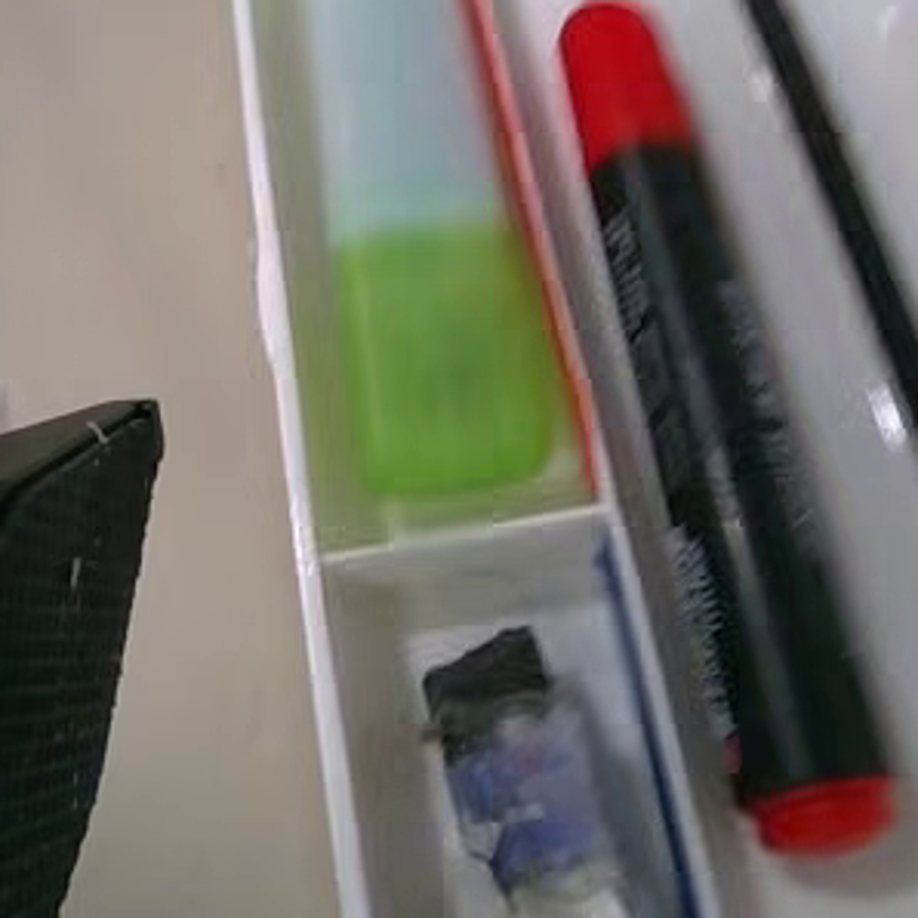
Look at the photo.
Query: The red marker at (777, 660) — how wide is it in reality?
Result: 0.017 m.
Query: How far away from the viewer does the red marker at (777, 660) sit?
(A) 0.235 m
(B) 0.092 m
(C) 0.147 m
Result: (C)
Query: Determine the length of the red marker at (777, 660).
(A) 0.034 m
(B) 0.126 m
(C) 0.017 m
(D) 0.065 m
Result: (B)
